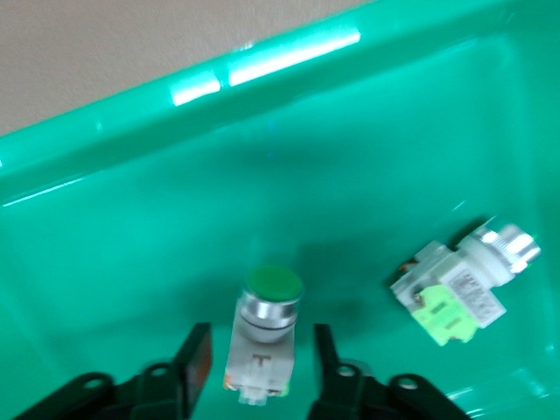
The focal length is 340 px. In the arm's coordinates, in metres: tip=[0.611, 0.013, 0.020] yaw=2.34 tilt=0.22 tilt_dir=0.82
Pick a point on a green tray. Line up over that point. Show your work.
Green tray: at (348, 140)
Where the gripper would land: (261, 342)
Gap right in the image ≈ 0.042 m
Gap up in the image ≈ 0.093 m
Image right, in the arm's axes = (cos(yaw), sin(yaw)) = (cos(2.34), sin(2.34)) = (-0.696, 0.718)
Image up, in the arm's axes = (-sin(yaw), cos(yaw)) = (-0.718, -0.696)
Move = gap right × image right + gap up × image up = 0.042 × (-0.696, 0.718) + 0.093 × (-0.718, -0.696) = (-0.096, -0.035) m
New position = tip + move = (0.611, 0.013) + (-0.096, -0.035) = (0.515, -0.022) m
Distance to move = √((-0.096)² + (-0.035)²) = 0.102 m
Lined up already (within 0.02 m)? 0.102 ≥ 0.02, so no
